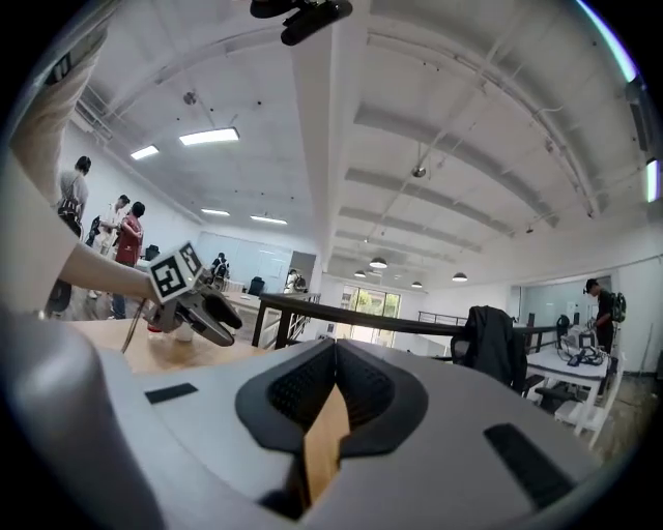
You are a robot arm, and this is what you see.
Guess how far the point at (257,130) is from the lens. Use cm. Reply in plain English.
From where the picture was taken, the point at (257,130) is about 235.7 centimetres away.
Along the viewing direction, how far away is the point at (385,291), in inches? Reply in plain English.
The camera is separated from the point at (385,291) by 276.6 inches.
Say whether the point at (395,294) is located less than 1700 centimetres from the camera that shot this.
Yes
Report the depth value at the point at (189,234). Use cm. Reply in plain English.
From the lens, the point at (189,234) is about 538.4 centimetres away.
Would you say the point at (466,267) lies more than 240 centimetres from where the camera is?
Yes
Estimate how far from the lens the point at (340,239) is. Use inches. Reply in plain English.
The z-distance from the camera to the point at (340,239) is 253.6 inches.
